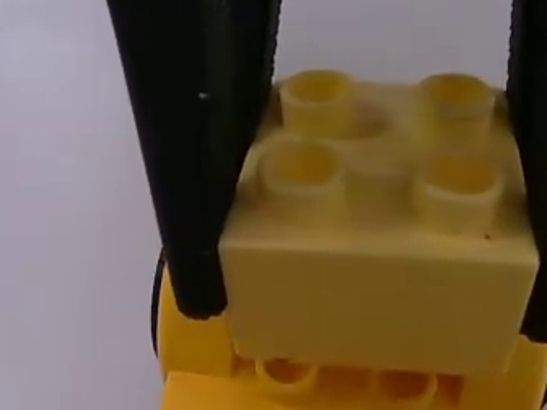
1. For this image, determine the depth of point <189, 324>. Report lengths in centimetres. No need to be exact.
9 centimetres.
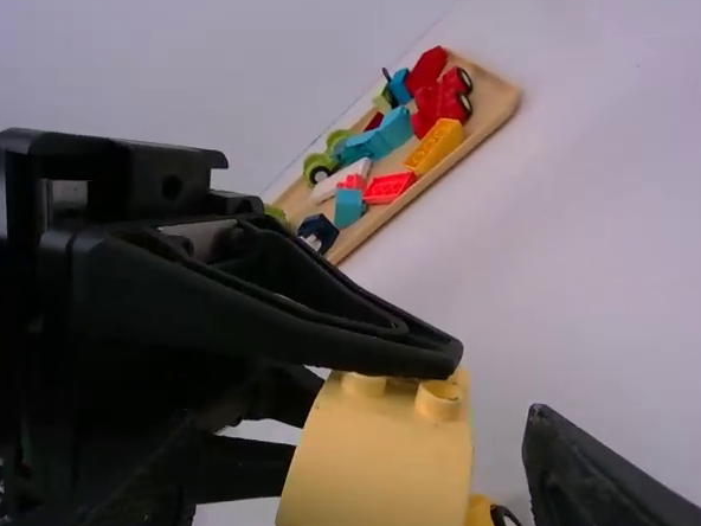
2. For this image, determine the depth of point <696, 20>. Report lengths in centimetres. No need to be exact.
33 centimetres.
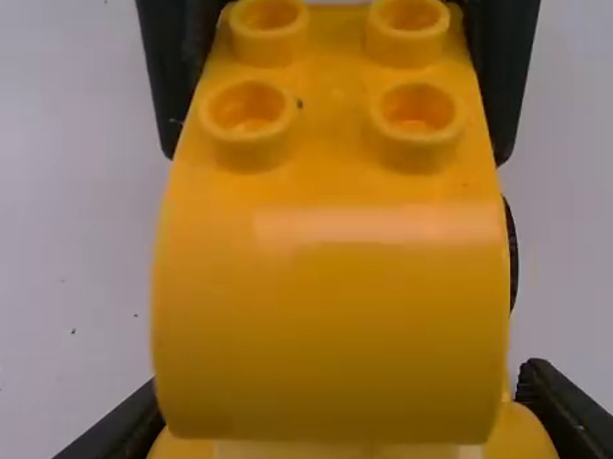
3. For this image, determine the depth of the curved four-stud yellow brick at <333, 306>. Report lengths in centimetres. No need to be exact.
5 centimetres.
